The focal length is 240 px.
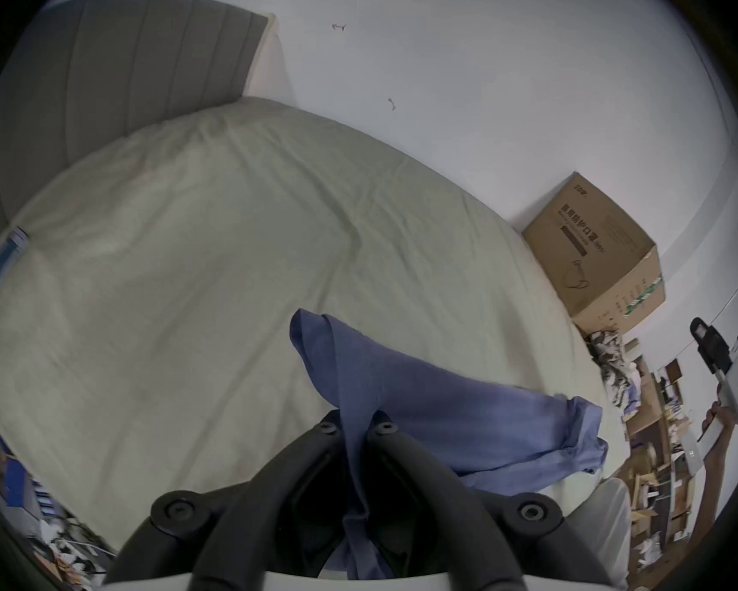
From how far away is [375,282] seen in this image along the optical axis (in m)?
0.317

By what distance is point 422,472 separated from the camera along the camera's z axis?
0.196 feet

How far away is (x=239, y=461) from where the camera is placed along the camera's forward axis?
0.132 meters

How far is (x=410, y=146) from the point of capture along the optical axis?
93.2 cm

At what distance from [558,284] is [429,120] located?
0.896 metres

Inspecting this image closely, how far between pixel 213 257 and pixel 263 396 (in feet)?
0.511

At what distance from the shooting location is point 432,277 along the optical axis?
1.284 ft

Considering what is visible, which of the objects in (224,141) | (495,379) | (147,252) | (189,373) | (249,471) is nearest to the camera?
(249,471)

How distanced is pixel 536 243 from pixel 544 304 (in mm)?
613

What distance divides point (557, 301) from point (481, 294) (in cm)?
60.7

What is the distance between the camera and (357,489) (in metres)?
0.077

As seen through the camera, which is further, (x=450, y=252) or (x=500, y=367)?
(x=450, y=252)

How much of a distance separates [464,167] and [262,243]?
1.050 meters

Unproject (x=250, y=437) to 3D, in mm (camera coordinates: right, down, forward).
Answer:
(-88, 106, 147)

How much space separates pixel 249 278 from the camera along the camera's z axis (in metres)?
0.231

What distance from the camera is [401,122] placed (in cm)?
85.3

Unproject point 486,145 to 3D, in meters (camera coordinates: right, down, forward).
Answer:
(0.530, -0.672, 0.884)

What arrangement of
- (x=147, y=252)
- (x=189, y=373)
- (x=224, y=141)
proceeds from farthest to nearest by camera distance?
(x=224, y=141), (x=147, y=252), (x=189, y=373)

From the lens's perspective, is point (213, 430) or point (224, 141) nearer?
point (213, 430)

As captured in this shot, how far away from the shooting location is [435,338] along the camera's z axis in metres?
0.307

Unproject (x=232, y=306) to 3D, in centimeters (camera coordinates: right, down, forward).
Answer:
(-12.8, 0.9, 20.4)

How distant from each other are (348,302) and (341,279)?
33 mm

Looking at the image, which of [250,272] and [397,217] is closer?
[250,272]
